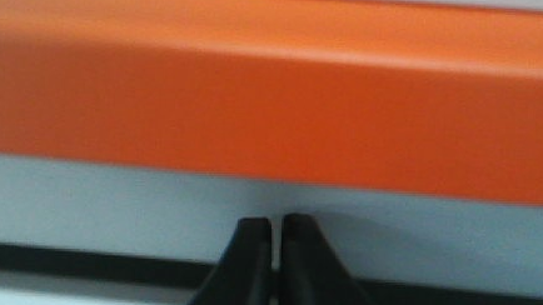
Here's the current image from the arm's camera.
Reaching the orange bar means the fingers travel 2.2 cm right, 3.9 cm up and 1.2 cm back.
